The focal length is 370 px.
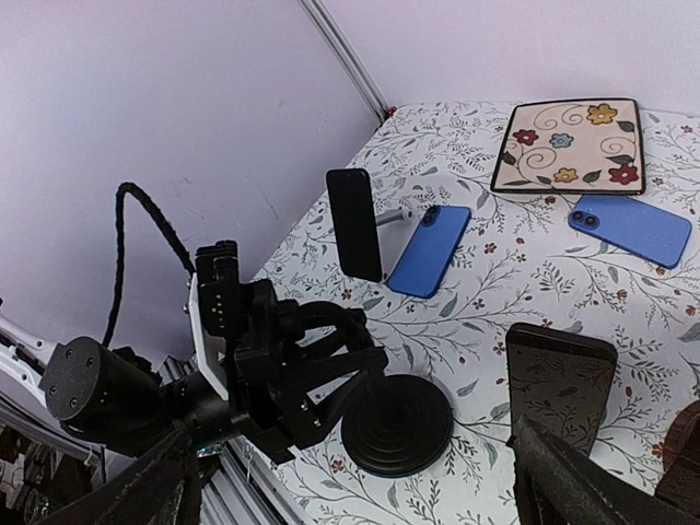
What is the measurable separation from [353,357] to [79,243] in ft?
1.856

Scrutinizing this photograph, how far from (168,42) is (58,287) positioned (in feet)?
1.564

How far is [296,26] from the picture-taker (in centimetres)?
67.3

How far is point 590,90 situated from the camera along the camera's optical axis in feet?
1.531

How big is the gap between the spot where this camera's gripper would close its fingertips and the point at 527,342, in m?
0.146

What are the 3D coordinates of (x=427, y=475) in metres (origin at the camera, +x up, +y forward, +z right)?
(-0.206, 0.313, 0.073)

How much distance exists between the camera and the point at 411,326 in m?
0.434

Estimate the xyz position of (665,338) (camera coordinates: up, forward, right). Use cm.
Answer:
(-7.3, 25.7, 29.3)

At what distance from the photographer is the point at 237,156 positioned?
683 millimetres

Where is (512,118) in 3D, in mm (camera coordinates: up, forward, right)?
(229, 535, 260)

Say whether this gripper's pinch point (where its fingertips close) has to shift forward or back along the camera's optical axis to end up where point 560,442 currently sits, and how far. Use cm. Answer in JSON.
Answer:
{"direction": "back", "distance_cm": 1.8}

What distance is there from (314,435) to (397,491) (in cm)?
15.1

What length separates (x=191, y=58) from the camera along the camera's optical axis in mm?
567

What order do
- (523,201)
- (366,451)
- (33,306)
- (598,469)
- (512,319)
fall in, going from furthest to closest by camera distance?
1. (33,306)
2. (523,201)
3. (512,319)
4. (366,451)
5. (598,469)

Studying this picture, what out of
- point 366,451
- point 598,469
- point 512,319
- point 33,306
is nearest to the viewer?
point 598,469

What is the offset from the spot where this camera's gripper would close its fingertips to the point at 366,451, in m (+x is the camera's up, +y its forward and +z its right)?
(-0.140, 0.250, 0.014)

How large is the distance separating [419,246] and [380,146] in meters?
0.325

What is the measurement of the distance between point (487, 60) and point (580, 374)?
0.575m

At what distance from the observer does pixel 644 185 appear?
33.7 centimetres

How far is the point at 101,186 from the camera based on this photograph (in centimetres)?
53.3

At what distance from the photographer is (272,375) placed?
0.216 m

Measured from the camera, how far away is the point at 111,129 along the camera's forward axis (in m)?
0.516

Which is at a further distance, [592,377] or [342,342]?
[342,342]

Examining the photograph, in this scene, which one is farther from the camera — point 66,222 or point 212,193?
point 212,193

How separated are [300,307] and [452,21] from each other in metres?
0.558

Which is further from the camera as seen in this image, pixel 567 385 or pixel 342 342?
pixel 342 342

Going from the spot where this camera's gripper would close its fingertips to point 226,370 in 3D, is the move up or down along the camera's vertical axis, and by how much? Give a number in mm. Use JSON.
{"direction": "down", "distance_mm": 20}
